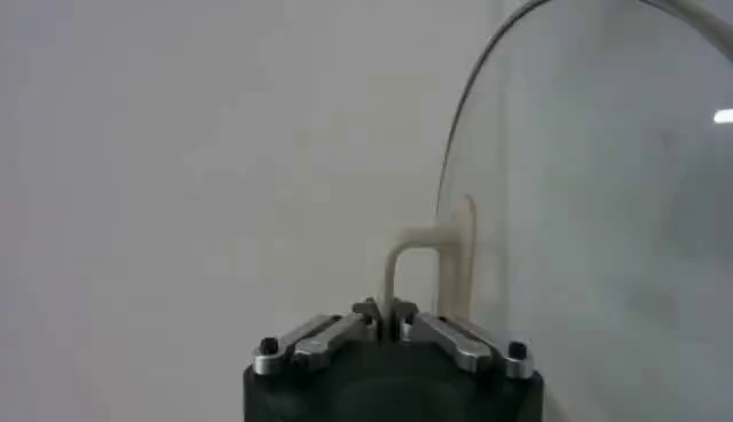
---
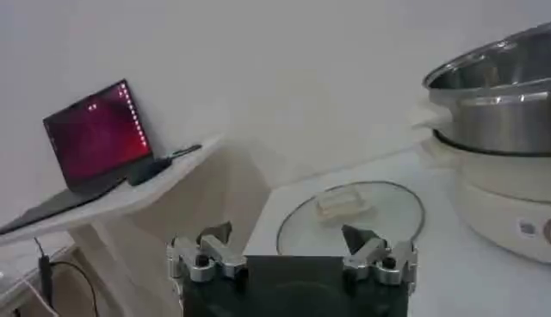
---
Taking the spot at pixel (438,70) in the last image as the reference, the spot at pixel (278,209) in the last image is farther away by 29.3 centimeters.
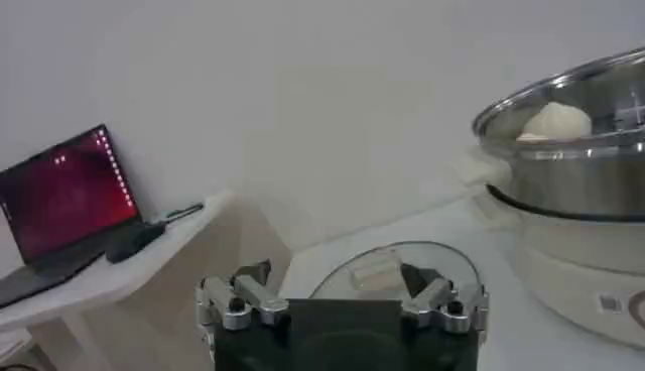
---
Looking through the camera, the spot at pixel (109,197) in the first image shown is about 53.9 centimeters away.
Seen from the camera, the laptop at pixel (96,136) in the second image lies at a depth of 89.4 centimeters.
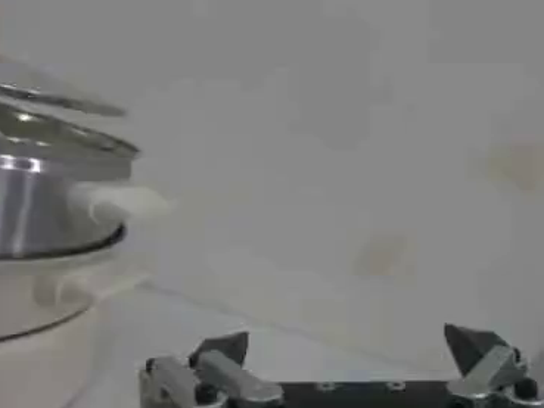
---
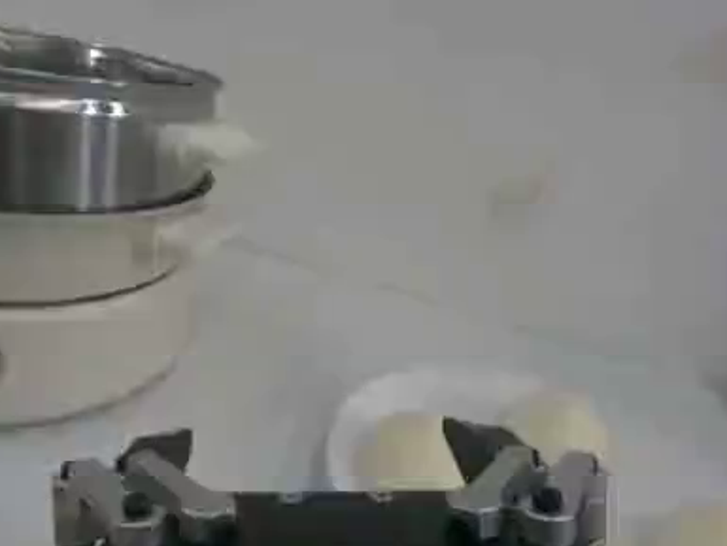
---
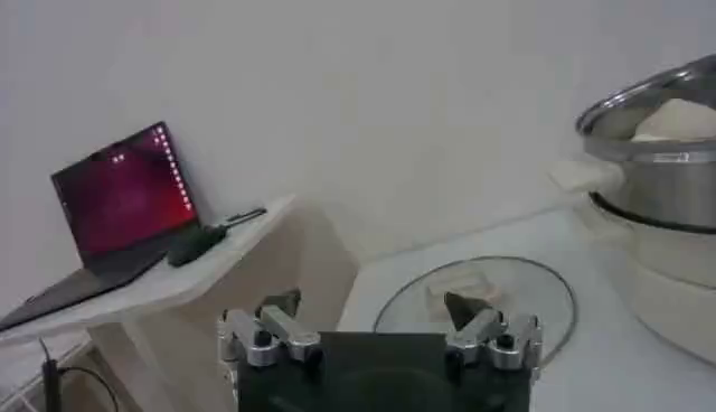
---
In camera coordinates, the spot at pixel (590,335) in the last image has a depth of 40.9 centimeters.
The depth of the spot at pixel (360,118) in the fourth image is 64.8 centimeters.
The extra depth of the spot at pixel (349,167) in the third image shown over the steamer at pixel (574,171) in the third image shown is 48.2 centimeters.
